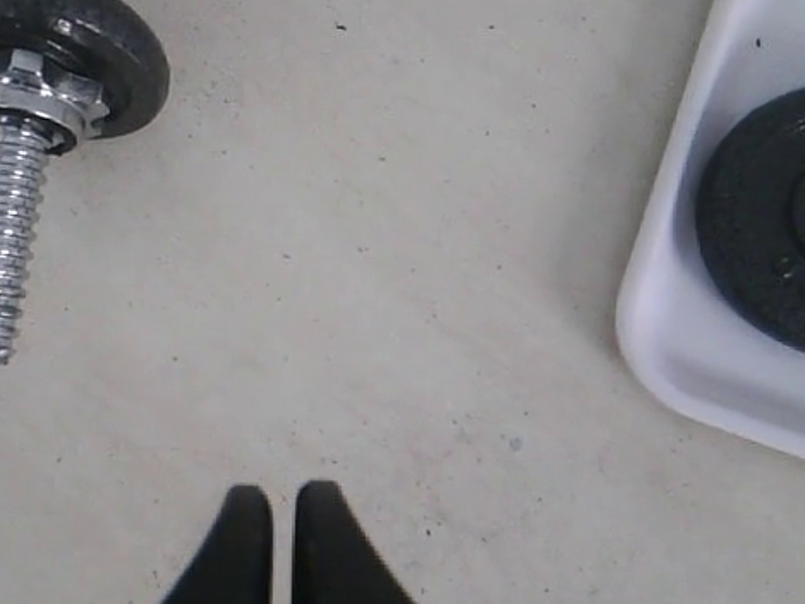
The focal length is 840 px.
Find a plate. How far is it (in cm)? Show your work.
Location: (783, 218)
Edges: (768, 103), (768, 333)
Span in pixels = 333 - 103 = 230 px
Real span ≈ 7.8 cm
Distance = focal length × real span / span in pixels = 840 × 7.8 / 230 = 28.5 cm
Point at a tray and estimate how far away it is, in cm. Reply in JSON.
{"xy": [677, 337], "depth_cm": 28.9}
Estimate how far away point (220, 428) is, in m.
0.299
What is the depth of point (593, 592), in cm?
27.9
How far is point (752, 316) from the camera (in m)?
0.279
